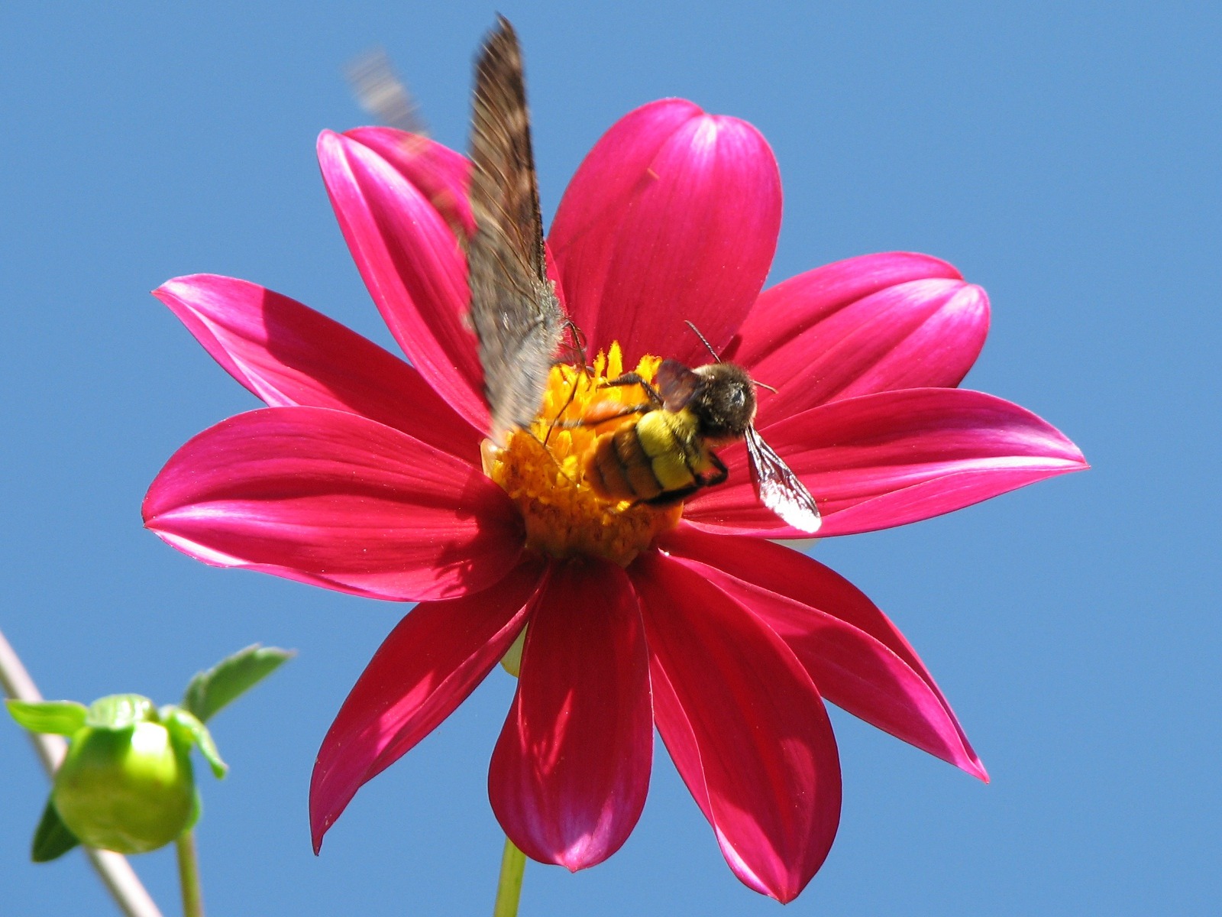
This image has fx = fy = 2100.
the bee at pixel x=690, y=442 to the pink dahlia flower at pixel x=583, y=598 dist: 0.7 inches
distance from the pink petal at pixel x=893, y=462 to the green flower bud at pixel x=126, y=788: 3.2 inches
range to the pink dahlia flower at pixel x=583, y=598: 7.9 inches
